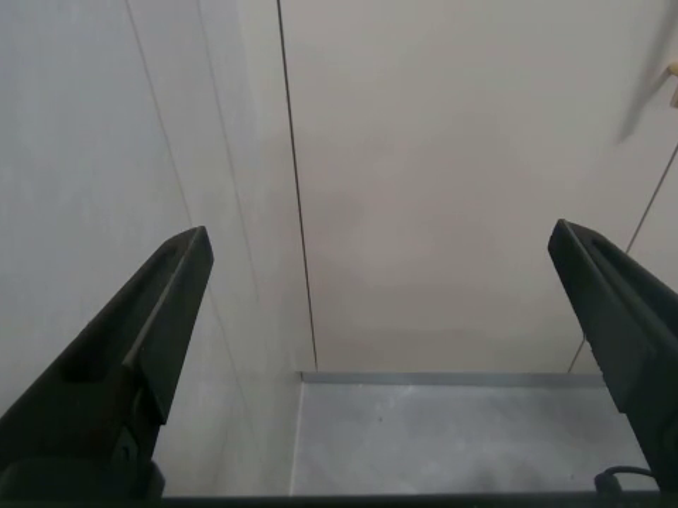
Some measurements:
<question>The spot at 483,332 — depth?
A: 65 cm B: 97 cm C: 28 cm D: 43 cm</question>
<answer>A: 65 cm</answer>
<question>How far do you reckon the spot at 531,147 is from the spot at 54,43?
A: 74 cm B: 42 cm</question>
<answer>B: 42 cm</answer>
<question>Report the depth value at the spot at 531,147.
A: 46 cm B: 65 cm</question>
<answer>A: 46 cm</answer>
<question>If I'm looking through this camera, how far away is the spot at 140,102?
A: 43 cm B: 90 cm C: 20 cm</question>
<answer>C: 20 cm</answer>
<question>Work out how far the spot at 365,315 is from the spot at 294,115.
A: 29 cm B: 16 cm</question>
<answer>A: 29 cm</answer>
